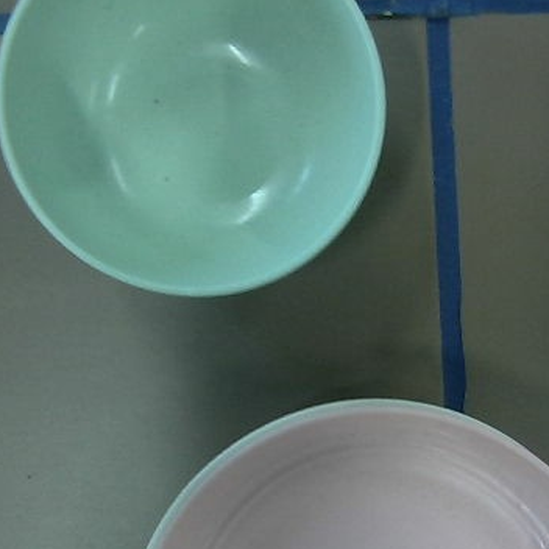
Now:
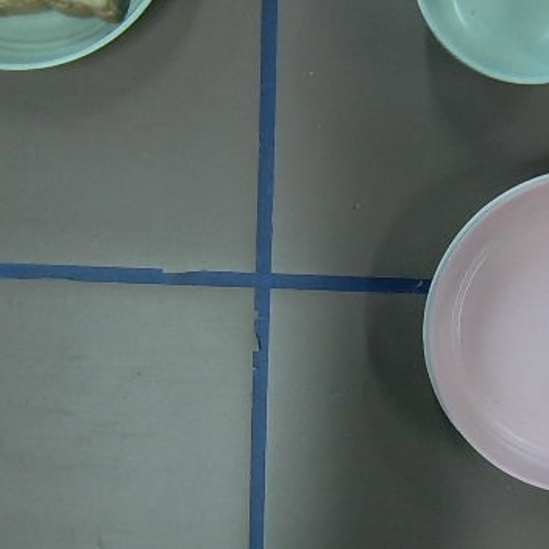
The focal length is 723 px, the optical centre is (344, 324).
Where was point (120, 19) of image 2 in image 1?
out of view
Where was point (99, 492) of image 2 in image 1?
out of view
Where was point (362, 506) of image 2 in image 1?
out of view
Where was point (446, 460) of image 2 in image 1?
out of view
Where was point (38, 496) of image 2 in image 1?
out of view
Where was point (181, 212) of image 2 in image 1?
out of view
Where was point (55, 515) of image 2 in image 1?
out of view
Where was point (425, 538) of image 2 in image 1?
out of view
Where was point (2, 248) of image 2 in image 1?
out of view
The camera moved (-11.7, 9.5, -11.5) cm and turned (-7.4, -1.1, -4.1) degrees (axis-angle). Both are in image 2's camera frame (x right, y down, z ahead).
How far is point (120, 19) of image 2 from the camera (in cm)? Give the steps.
Match in image 1: out of view, so can't triangulate
Depth ≈ 42.8 cm
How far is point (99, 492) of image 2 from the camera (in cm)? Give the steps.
Match in image 1: out of view, so can't triangulate
Depth ≈ 48.5 cm
